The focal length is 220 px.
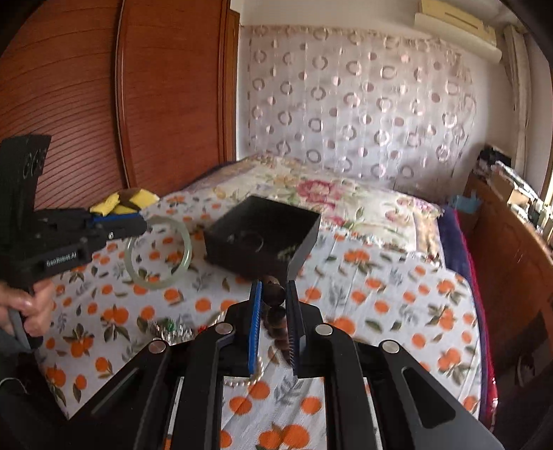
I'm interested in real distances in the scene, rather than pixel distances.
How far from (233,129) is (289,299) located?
8.015 ft

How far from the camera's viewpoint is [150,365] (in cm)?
5.4

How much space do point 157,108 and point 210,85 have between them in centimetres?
42.2

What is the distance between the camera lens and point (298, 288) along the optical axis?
10.90 inches

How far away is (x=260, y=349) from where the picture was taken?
202mm

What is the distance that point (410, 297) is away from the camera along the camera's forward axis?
25.7 cm

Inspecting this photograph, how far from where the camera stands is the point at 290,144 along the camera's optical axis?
2142mm

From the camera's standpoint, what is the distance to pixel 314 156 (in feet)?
6.90

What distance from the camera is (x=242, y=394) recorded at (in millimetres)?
158

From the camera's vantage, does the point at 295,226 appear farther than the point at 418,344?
Yes

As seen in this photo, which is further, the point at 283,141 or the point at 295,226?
the point at 283,141

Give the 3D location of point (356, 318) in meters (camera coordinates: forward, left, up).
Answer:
(0.235, -0.098, -0.113)

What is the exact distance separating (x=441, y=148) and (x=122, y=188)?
7.769 feet

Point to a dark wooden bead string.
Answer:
(276, 306)

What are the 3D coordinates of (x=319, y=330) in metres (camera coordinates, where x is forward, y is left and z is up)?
(0.077, -0.017, -0.041)

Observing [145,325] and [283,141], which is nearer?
[145,325]

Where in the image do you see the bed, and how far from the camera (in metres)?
(380, 278), 0.292 metres

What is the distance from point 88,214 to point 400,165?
2.17m

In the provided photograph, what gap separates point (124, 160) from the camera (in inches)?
29.52
